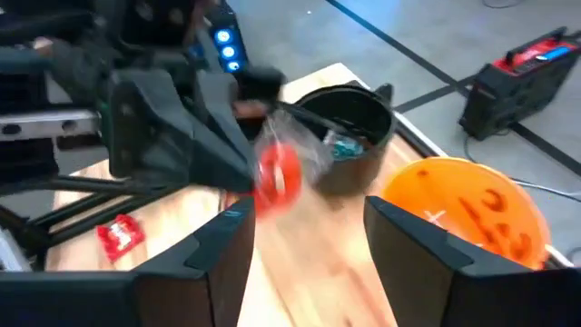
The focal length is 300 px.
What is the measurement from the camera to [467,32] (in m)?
2.25

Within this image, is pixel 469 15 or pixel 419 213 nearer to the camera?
pixel 419 213

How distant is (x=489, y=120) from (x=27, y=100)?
1744 millimetres

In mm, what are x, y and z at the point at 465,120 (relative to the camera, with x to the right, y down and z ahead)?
(948, -220, 1580)

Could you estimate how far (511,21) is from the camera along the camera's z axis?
7.363ft

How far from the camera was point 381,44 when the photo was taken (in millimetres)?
2314

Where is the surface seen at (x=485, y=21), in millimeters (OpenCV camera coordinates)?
(1543, -1100, 2300)

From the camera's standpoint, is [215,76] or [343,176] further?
[343,176]

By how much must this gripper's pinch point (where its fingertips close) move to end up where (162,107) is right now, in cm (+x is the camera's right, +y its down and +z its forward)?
(-7.0, -4.4, 3.1)

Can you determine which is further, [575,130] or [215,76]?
[575,130]

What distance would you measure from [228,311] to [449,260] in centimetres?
5.3

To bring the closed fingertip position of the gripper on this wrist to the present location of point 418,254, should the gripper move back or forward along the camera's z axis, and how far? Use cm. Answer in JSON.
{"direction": "back", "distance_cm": 3.6}

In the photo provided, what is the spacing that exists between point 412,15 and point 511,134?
1.46m

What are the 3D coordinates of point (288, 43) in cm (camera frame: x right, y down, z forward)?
(-0.8, -102.2, 255.5)

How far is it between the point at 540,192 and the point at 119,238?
1.69 meters

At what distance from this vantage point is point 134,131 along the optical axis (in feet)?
0.47

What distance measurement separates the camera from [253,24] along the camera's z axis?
287.4cm

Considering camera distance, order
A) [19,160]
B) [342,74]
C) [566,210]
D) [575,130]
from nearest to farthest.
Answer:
[19,160]
[342,74]
[566,210]
[575,130]

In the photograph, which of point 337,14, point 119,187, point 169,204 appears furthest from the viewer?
point 337,14

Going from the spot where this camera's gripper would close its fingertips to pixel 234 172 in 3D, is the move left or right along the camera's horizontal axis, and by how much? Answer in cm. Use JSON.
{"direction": "left", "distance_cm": 3.5}

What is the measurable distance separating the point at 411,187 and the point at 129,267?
19.32 inches

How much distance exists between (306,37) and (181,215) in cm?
234.5

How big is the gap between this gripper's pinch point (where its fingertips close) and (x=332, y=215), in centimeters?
42.3

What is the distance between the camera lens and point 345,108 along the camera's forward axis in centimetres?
55.9

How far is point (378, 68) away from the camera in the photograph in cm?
213.6

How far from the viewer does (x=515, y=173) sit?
1434mm

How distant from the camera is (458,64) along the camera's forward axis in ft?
6.63
